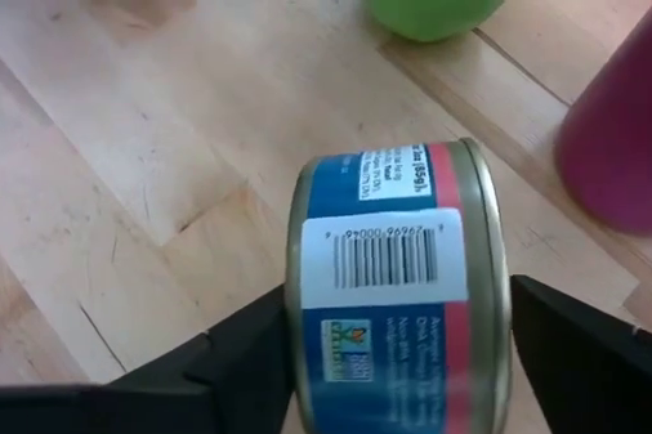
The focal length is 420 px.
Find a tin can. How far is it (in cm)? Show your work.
Location: (392, 303)
Opposite edges: (289, 318), (510, 290)
Size in pixels = √((510 − 289)² + (318 − 290)²) = 223 px
True size ≈ 4.4 cm
Depth = focal length × true size ÷ size in pixels = 420 × 4.4 ÷ 223 = 8.3 cm
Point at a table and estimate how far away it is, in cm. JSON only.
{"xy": [123, 155], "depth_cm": 17.9}
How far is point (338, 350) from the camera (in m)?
0.08
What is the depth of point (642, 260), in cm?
17.1
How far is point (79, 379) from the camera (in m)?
0.15
